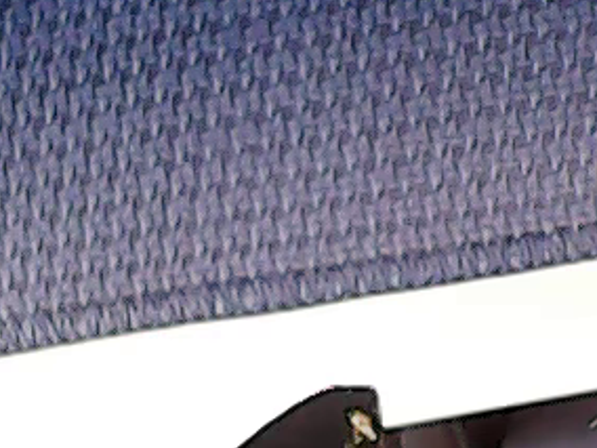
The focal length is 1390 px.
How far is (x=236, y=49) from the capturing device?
35.6cm

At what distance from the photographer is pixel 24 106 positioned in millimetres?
367

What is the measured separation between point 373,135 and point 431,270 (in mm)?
38

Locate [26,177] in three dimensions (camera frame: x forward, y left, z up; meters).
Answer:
(0.370, 0.071, 0.012)

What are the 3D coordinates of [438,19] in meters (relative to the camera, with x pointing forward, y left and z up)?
(0.346, -0.035, 0.051)

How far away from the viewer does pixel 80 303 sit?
1.227ft

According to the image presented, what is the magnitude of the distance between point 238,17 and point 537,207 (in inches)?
3.55

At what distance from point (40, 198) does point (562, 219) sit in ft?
0.448

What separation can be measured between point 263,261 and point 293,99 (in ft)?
0.141

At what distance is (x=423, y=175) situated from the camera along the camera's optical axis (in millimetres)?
352

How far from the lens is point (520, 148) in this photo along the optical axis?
347mm

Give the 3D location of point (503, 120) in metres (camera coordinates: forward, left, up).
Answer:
(0.347, -0.052, 0.026)

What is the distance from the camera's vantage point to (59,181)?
1.210 ft

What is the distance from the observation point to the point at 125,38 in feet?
1.182

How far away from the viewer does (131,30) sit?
0.360 metres

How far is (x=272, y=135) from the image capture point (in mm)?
357

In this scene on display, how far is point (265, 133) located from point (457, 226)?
5.4 cm

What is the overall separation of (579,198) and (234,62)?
95mm
